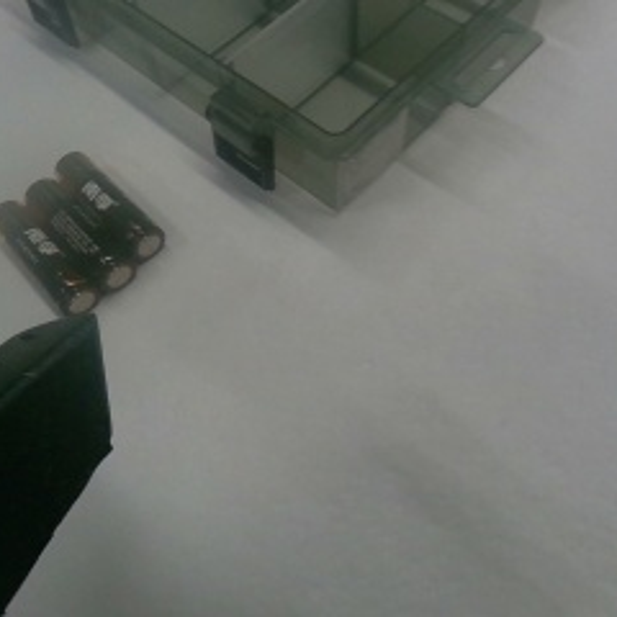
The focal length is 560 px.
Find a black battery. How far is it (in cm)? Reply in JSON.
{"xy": [104, 260], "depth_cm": 18.2}
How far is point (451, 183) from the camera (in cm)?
20.5
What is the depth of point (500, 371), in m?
0.175
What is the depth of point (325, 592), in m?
0.151
